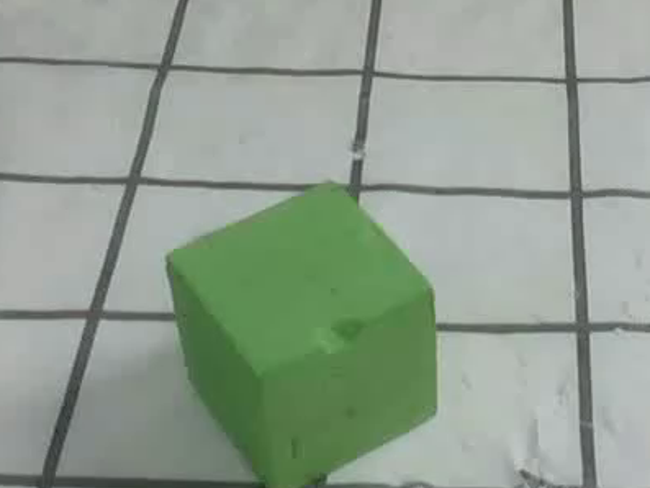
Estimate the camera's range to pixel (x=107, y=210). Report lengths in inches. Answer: About 12.9 in.
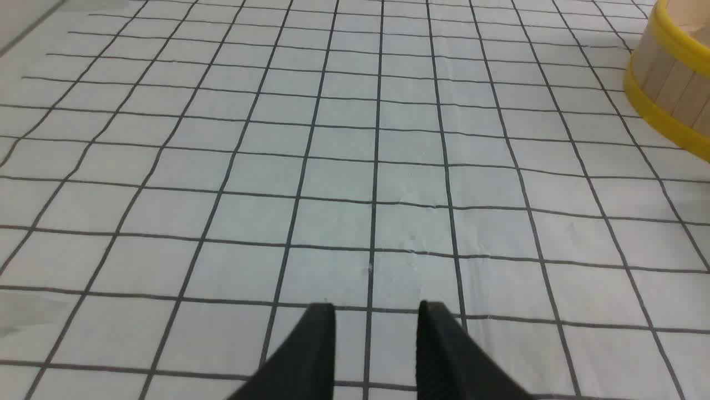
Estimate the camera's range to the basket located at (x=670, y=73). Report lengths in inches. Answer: About 14.6 in.
